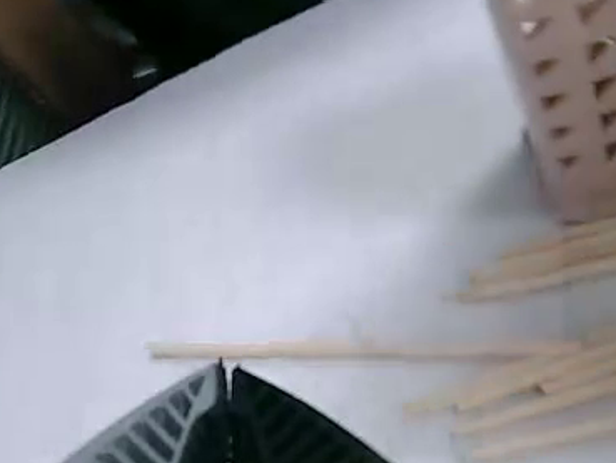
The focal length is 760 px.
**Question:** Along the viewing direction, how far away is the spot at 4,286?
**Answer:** Around 40.8 centimeters.

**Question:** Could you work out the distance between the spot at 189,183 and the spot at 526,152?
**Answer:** 16.8 centimeters or so.

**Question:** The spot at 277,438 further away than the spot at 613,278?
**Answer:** No.

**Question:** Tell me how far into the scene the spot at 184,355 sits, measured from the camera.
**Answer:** It's 32.0 centimeters away.

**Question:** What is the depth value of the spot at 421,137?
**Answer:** Close to 33.6 centimeters.

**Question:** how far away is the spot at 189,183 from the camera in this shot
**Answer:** Looks like 38.8 centimeters.

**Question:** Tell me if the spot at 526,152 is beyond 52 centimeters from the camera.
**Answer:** No.

